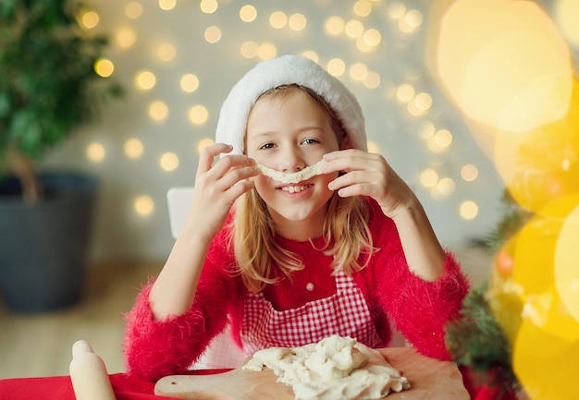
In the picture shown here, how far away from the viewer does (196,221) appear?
3.76ft

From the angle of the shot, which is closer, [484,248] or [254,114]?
[484,248]

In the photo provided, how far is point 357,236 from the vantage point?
52.7 inches

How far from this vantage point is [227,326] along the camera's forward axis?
1.37m

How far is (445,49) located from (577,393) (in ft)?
8.60

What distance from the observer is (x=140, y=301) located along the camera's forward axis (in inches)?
45.4

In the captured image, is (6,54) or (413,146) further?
(413,146)

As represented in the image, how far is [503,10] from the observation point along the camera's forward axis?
2.72 meters

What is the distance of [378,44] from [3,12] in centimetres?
155

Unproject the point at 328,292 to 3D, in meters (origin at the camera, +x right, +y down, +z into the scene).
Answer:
(0.08, 0.19, 1.37)

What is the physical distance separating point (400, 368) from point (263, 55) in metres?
2.21

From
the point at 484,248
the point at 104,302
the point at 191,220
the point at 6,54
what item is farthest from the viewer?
the point at 104,302

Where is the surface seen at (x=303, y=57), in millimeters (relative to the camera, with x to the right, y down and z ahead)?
(29, -289, 1356)

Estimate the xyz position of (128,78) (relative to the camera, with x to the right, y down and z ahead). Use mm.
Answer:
(-734, -555, 3039)

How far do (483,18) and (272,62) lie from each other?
172 cm

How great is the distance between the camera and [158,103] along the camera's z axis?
10.1 feet

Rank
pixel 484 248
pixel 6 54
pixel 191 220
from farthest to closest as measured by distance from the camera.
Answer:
pixel 6 54
pixel 191 220
pixel 484 248

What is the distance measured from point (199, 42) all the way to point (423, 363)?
7.51 feet

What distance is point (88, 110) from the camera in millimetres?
2779

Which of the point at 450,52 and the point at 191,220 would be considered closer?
the point at 191,220

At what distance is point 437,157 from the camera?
3.10 m

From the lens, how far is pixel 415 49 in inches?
118

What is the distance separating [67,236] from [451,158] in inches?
68.3
